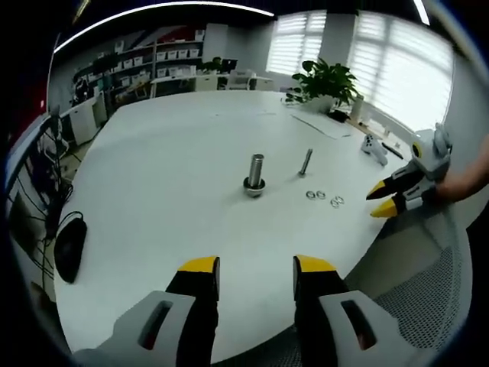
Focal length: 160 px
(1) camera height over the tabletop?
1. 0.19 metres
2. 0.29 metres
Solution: 1
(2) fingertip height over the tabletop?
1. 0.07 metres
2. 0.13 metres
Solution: 1
